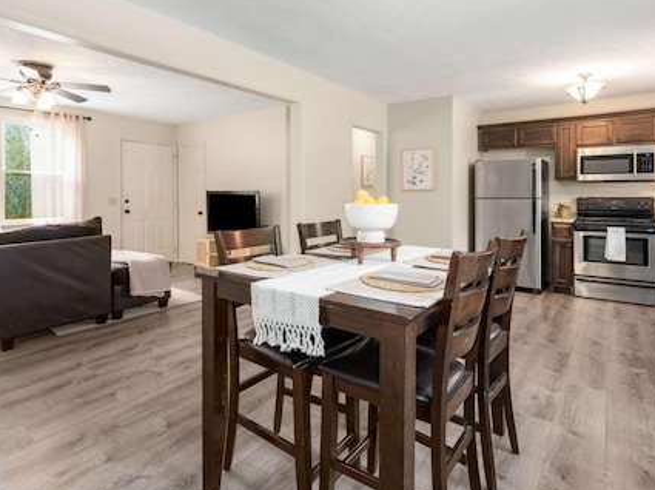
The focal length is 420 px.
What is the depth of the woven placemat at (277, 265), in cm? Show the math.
Edge pixels: (245, 264), (317, 264)
True size ≈ 30.6 cm
Apparent size = 317 - 245 = 72 px
Distance from the camera = focal length * true size / apparent size = 420 * 30.6 / 72 = 178.5 cm
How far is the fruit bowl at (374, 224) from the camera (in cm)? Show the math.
Edge pixels: (344, 213), (398, 213)
True size ≈ 25.0 cm
Apparent size = 398 - 344 = 54 px
Distance from the camera = focal length * true size / apparent size = 420 * 25.0 / 54 = 194.4 cm
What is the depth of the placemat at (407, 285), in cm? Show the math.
Edge pixels: (361, 281), (443, 285)
True size ≈ 28.4 cm
Apparent size = sqrt((443 - 361)^2 + (285 - 281)^2) = 82 px
Distance from the camera = focal length * true size / apparent size = 420 * 28.4 / 82 = 145.5 cm
